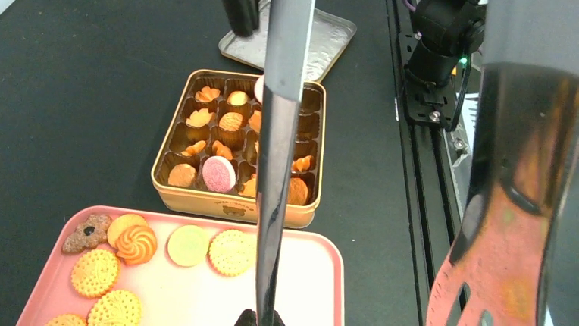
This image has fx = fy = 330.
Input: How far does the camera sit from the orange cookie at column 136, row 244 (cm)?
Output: 34.3
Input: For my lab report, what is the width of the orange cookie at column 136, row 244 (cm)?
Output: 4.1
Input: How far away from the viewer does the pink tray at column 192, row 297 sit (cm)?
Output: 33.0
